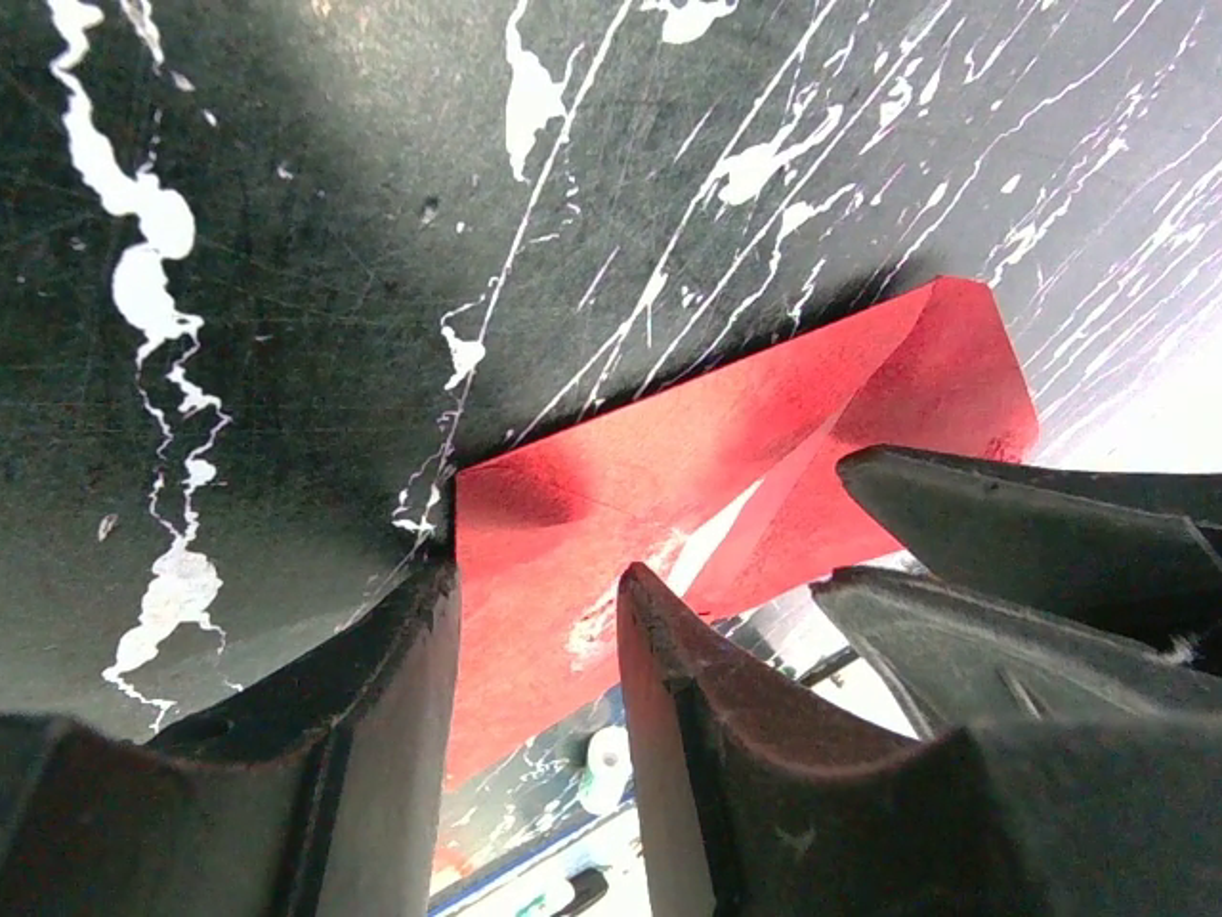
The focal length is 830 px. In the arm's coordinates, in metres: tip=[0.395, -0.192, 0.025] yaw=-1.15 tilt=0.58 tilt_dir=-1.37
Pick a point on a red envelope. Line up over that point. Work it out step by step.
Red envelope: pixel (592, 501)
Going straight down, the gripper lands at: (516, 539)
Gap right in the picture ≈ 0.016 m
Gap up in the picture ≈ -0.001 m
Picture right, in the arm's axes = (cos(yaw), sin(yaw)) = (cos(-1.15), sin(-1.15)) = (0.408, -0.913)
Picture up, in the arm's axes = (-sin(yaw), cos(yaw)) = (0.913, 0.408)
Move = gap right × picture right + gap up × picture up = 0.016 × (0.408, -0.913) + (-0.001) × (0.913, 0.408) = (0.006, -0.015) m
Goal = tip + move = (0.395, -0.192) + (0.006, -0.015) = (0.401, -0.207) m
Distance to move = √(0.006² + (-0.015)²) = 0.016 m
Lined up to begin with (within 0.02 m)? 0.016 < 0.02, so yes
